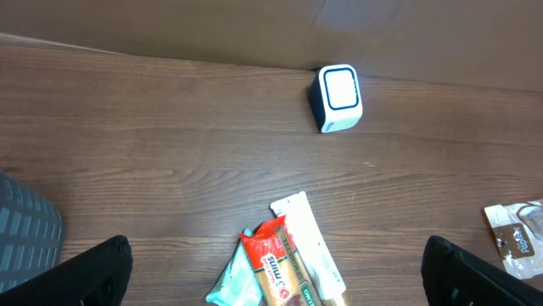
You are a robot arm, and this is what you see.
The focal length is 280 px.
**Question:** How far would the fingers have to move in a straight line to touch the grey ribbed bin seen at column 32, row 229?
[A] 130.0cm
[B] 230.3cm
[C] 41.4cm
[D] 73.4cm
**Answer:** C

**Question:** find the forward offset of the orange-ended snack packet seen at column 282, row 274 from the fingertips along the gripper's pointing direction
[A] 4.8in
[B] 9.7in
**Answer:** B

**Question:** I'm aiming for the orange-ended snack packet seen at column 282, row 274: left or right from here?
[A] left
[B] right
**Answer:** B

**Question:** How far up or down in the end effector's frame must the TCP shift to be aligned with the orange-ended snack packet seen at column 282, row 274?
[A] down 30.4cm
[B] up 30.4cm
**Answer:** A

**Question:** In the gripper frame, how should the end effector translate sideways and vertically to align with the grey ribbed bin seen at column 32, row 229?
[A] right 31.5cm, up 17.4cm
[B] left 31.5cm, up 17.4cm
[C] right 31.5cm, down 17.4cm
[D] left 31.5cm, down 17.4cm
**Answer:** D

